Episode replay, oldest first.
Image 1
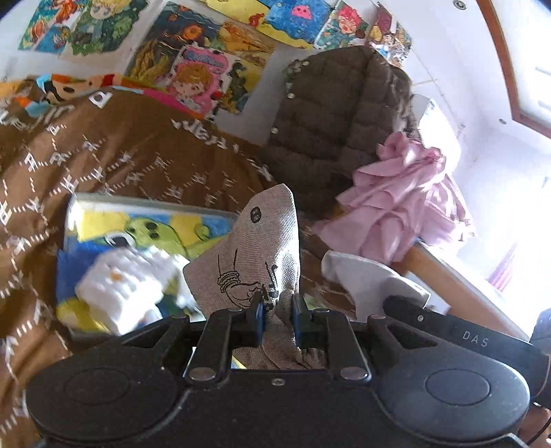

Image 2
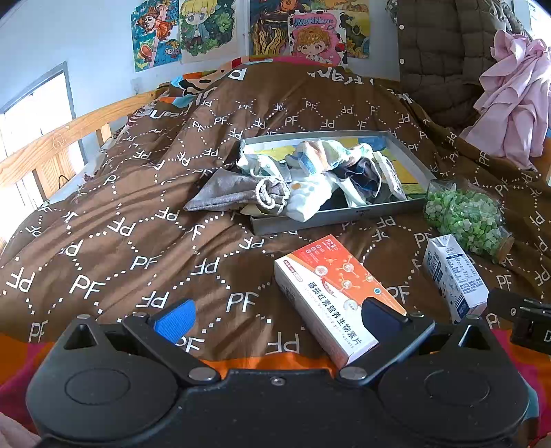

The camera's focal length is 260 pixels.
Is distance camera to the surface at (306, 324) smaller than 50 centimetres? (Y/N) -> Y
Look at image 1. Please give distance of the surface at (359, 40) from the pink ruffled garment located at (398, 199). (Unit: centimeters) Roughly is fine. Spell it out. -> one hundred nine centimetres
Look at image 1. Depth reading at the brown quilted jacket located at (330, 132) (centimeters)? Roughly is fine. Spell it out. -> seventy-seven centimetres
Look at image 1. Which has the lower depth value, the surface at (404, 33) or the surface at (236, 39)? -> the surface at (236, 39)
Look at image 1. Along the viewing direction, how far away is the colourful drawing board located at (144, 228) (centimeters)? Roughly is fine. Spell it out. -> forty-two centimetres
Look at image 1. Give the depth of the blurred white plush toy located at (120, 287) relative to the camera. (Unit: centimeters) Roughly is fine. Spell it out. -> twenty-three centimetres
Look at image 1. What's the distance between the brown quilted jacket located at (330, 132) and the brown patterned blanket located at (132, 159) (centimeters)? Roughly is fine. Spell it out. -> fifty-nine centimetres
